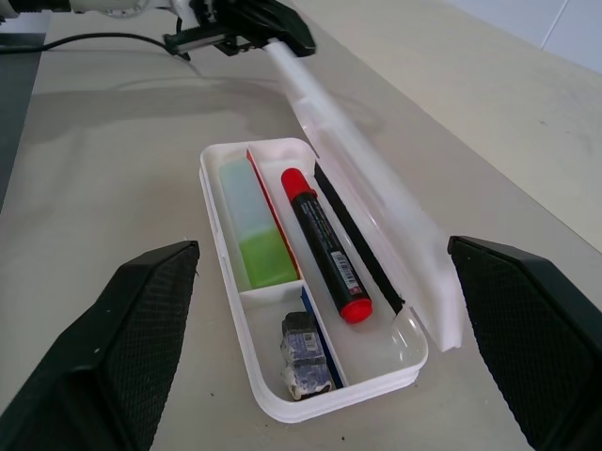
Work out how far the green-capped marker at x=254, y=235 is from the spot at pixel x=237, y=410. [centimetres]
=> 9.6 centimetres.
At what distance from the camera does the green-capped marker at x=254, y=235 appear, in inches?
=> 8.9 inches.
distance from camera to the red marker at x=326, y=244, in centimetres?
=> 22.4 centimetres.
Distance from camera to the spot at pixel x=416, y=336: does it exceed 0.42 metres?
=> No.
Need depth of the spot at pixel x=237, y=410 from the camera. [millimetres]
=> 176 millimetres.
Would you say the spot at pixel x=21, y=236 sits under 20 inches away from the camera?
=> Yes.
